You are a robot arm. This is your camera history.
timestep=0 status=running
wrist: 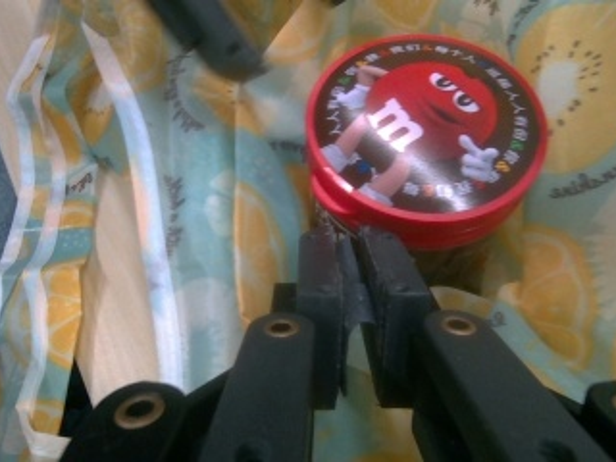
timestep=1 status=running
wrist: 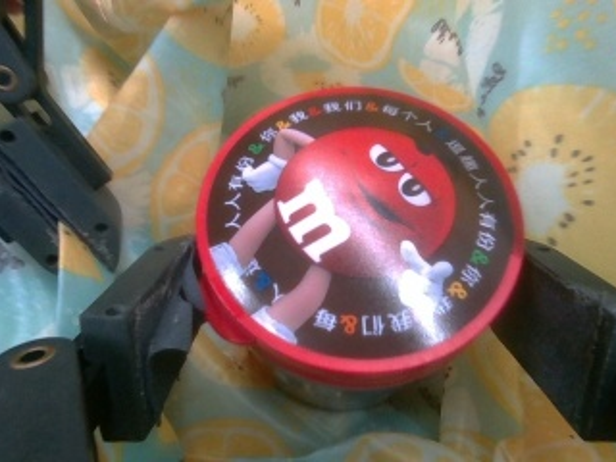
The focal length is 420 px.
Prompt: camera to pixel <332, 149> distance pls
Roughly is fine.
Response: 0.09 m.

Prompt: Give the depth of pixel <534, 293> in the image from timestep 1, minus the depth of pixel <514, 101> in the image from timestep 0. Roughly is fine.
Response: -0.04 m.

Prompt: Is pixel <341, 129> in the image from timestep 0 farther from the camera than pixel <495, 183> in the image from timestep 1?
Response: Yes.

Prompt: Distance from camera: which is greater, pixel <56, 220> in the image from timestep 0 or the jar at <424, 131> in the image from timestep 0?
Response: Pixel <56, 220> in the image from timestep 0.

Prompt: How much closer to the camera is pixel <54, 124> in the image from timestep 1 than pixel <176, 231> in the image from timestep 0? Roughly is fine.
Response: 0.03 m.

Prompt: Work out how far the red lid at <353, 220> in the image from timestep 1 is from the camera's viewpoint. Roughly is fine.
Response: 0.08 m.

